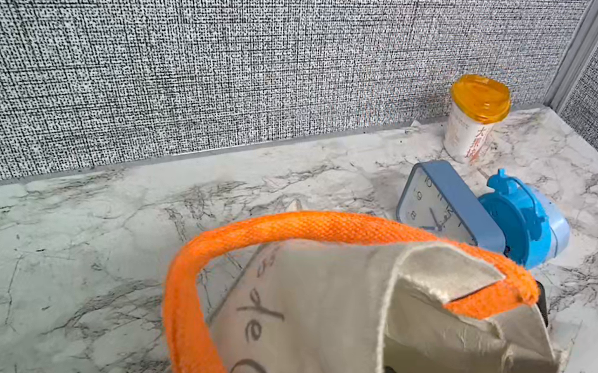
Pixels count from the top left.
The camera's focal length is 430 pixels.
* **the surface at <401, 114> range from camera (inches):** 30
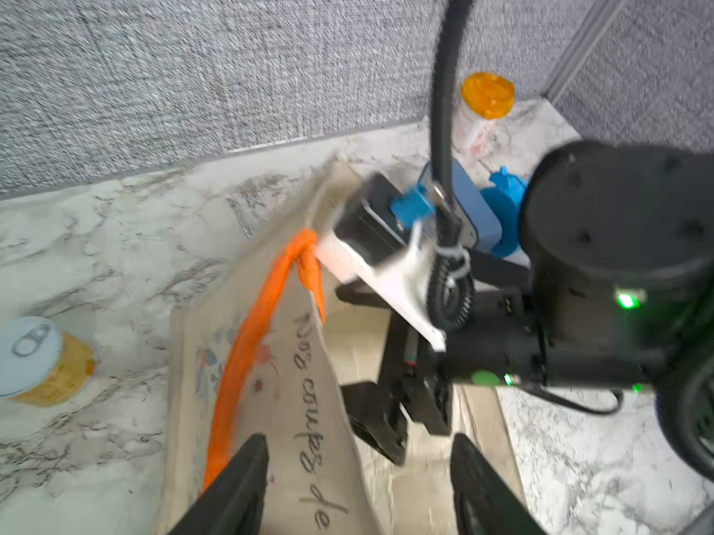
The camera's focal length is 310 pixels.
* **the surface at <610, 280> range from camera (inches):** 4
